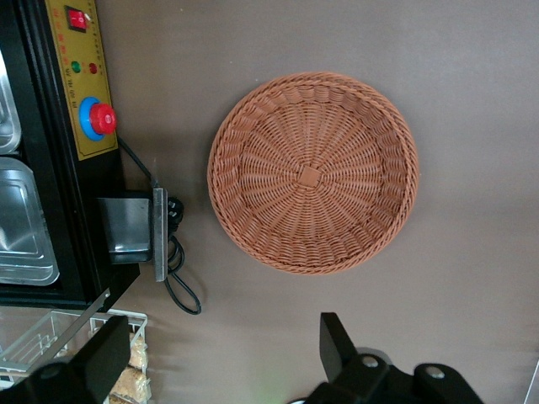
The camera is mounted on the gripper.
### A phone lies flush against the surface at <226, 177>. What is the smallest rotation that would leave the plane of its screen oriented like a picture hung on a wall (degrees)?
36 deg.

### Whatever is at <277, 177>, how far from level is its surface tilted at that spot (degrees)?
1 deg.

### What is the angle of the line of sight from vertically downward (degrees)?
20 deg.

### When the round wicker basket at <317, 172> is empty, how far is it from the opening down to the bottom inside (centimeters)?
4.4 cm.

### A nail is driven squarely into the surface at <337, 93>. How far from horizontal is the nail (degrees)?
28 deg.

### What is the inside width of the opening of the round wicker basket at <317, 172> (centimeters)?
27.5 cm.

